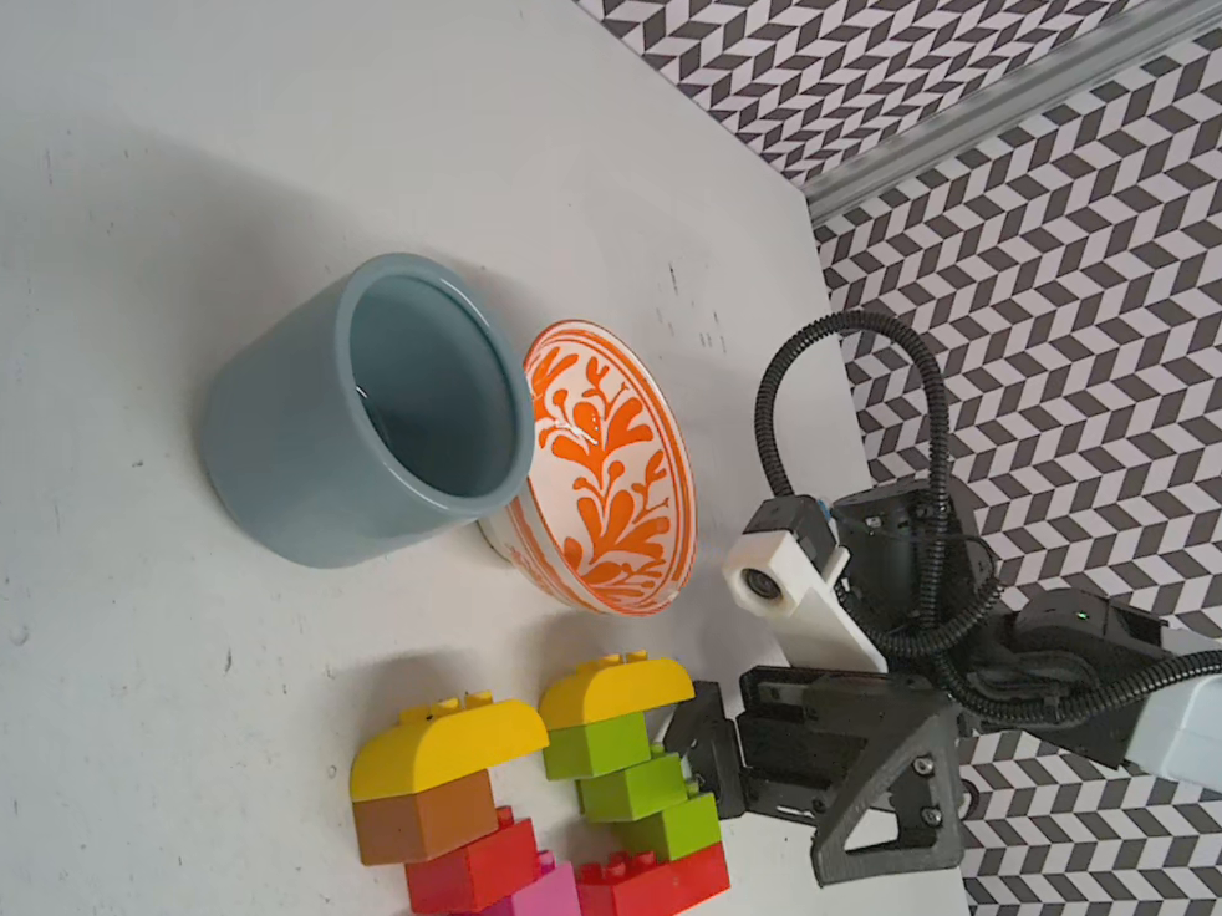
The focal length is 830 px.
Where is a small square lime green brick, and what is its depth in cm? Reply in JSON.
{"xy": [646, 787], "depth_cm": 34.8}
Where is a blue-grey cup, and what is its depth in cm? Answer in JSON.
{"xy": [365, 439], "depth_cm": 22.5}
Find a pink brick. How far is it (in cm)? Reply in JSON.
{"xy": [539, 911], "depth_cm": 29.4}
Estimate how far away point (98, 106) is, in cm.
26.2
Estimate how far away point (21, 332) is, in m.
0.23
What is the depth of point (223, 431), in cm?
25.8
